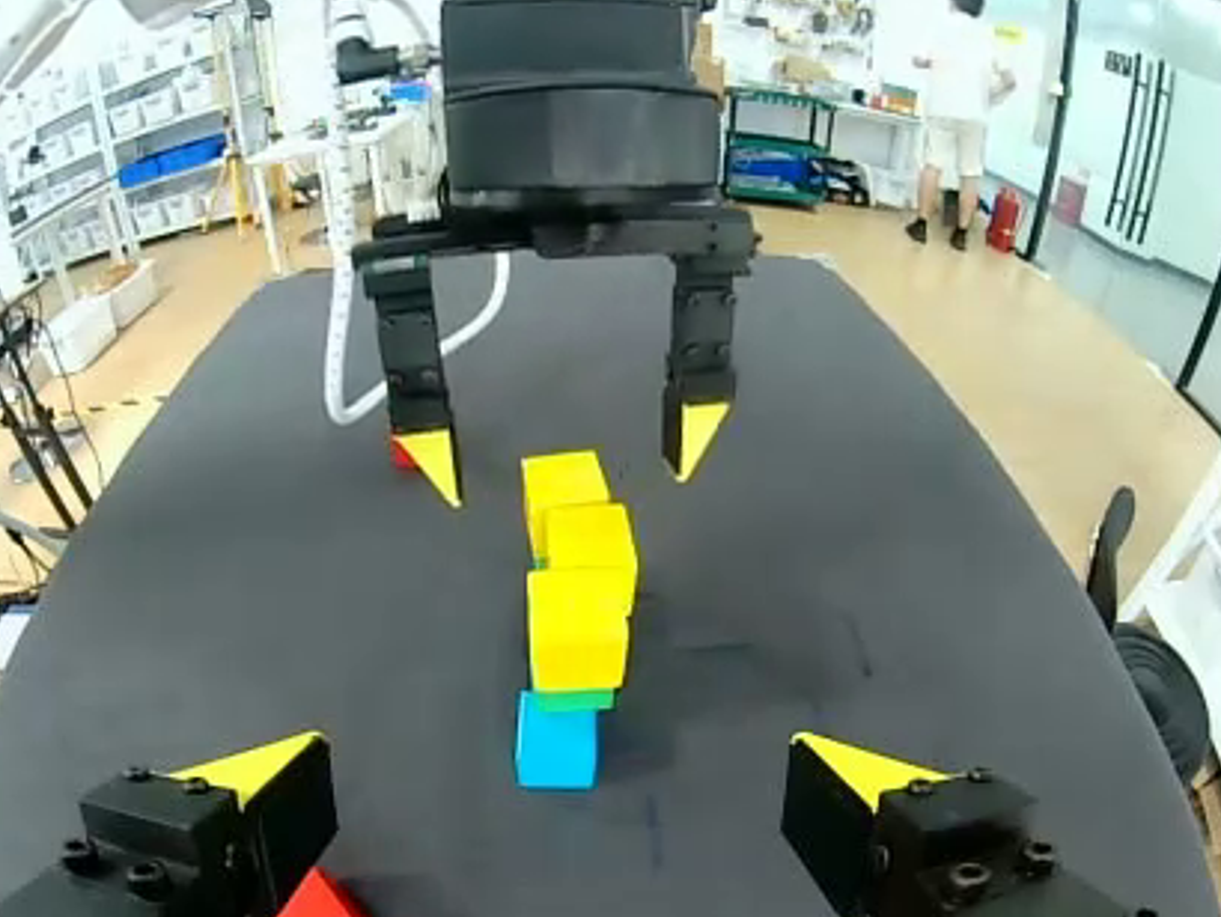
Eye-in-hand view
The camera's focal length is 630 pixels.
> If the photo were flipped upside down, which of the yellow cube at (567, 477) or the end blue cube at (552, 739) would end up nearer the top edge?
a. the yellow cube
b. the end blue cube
b.
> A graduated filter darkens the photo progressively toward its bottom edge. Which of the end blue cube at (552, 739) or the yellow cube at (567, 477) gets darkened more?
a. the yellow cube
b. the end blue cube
b.
